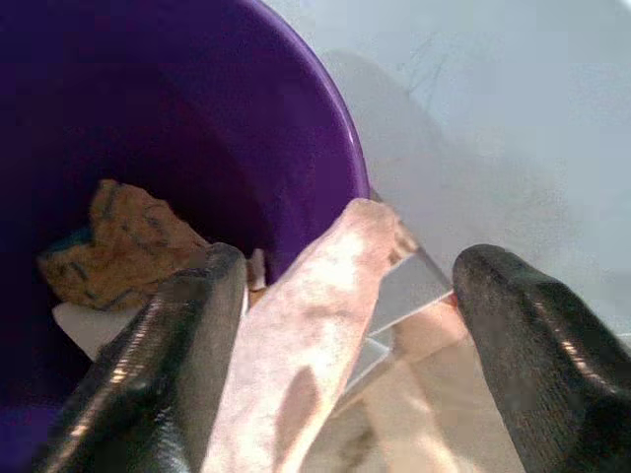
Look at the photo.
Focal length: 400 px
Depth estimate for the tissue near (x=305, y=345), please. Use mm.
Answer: 147 mm or so.
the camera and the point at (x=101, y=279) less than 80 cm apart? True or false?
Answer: true
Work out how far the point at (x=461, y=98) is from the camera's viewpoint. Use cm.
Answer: The camera is 22.1 cm from the point at (x=461, y=98).
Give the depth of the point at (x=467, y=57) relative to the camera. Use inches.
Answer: I'd estimate 8.1 in.
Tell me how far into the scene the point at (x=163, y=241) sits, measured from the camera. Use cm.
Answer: About 36.1 cm from the camera.
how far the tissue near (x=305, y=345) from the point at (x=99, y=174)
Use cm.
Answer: ~27.3 cm
